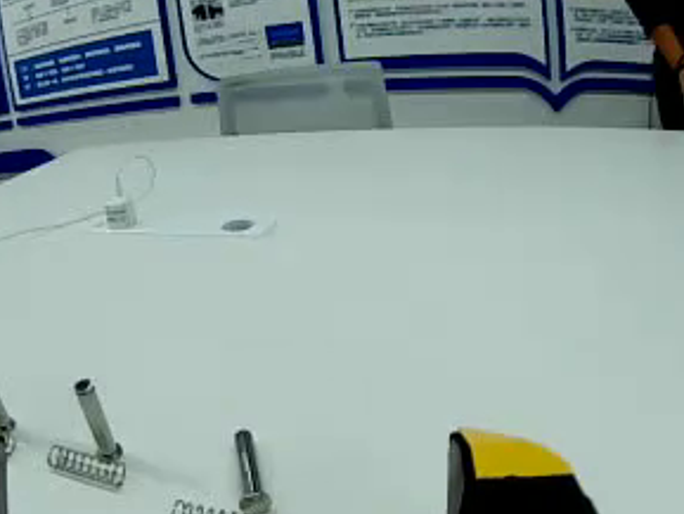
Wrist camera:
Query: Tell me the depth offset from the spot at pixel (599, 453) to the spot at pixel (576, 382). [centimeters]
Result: About 6.2 centimetres
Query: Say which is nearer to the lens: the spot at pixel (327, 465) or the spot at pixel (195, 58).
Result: The spot at pixel (327, 465)
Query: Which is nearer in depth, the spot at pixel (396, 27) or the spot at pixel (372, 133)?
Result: The spot at pixel (372, 133)
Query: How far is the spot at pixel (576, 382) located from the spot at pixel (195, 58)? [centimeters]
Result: About 232.0 centimetres
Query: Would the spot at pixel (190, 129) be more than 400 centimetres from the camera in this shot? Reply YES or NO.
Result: NO
